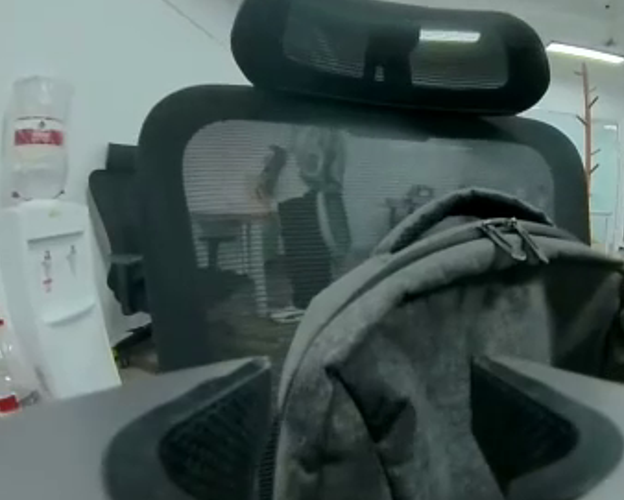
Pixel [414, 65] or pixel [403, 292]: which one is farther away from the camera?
It would be pixel [414, 65].
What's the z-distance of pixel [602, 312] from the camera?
5.4 inches.
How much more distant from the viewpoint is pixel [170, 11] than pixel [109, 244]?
8.5 inches farther.
